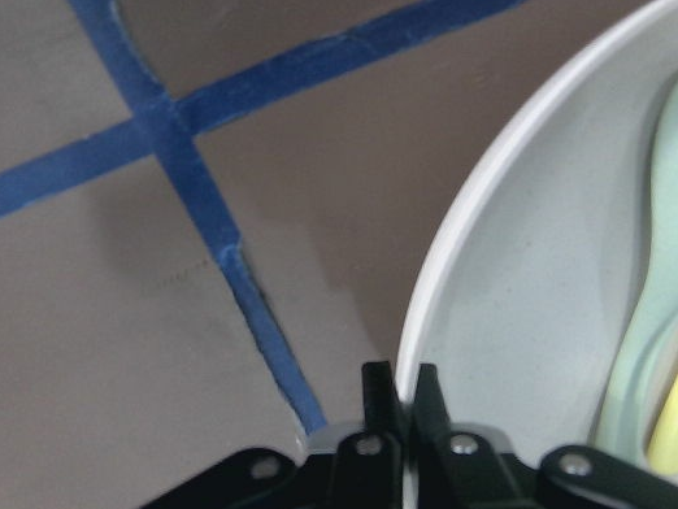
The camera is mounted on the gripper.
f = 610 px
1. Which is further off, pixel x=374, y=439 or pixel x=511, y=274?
pixel x=511, y=274
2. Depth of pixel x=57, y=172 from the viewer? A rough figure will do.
15 cm
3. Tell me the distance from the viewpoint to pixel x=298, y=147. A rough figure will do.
16 cm
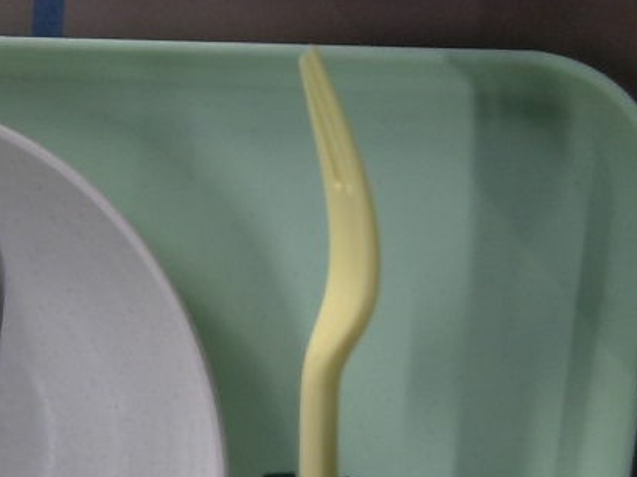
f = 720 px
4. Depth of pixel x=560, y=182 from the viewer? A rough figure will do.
18 cm
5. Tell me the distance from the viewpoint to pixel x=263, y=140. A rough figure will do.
19 cm
